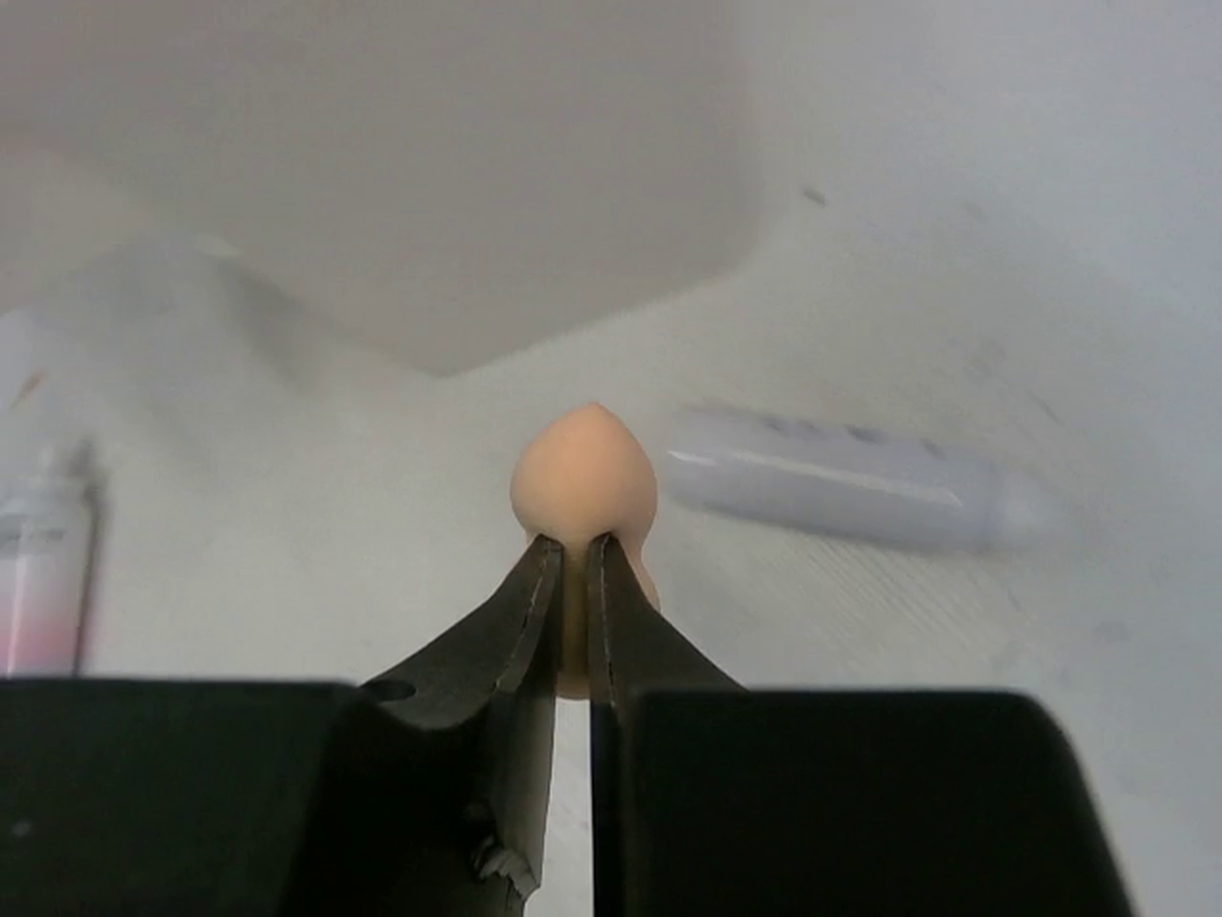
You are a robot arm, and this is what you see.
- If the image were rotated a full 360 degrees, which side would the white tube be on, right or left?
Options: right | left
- right
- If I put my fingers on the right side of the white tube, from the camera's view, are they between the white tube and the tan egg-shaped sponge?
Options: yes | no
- no
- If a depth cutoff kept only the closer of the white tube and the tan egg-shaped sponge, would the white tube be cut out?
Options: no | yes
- yes
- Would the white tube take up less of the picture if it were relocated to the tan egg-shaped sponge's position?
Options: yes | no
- no
